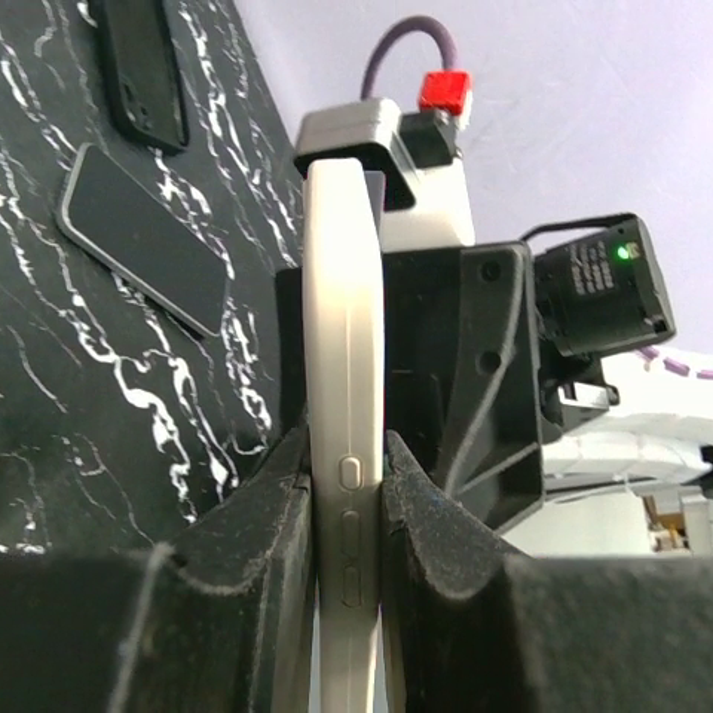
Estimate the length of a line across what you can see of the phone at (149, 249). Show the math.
Physical span ≈ 14.8 cm
Endpoints: (67, 178), (222, 313)
Span in pixels = √((222 − 67)² + (313 − 178)²) = 206 px
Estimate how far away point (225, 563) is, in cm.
7.4
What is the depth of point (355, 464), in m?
0.103
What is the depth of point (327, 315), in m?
0.095
